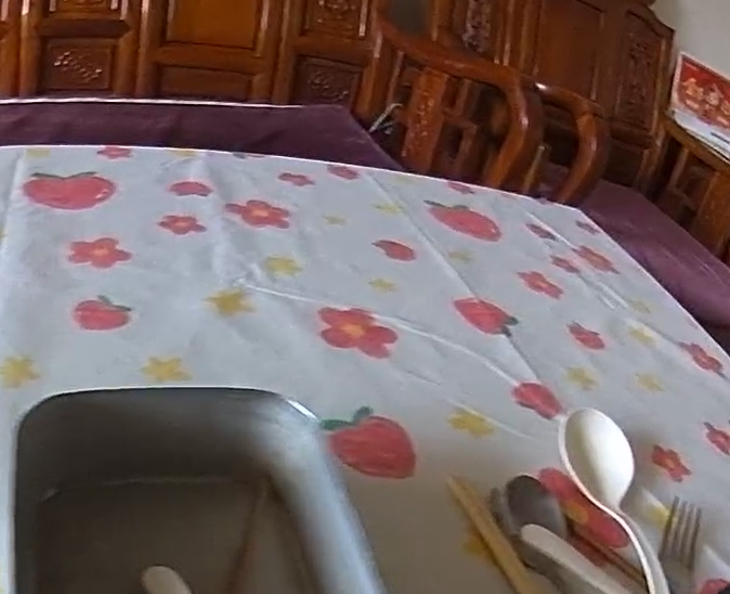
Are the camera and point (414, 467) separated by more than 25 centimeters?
yes
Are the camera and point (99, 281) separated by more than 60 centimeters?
no
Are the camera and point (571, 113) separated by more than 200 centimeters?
no
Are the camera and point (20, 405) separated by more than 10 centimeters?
yes
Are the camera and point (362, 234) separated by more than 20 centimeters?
yes
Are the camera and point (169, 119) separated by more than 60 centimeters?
yes
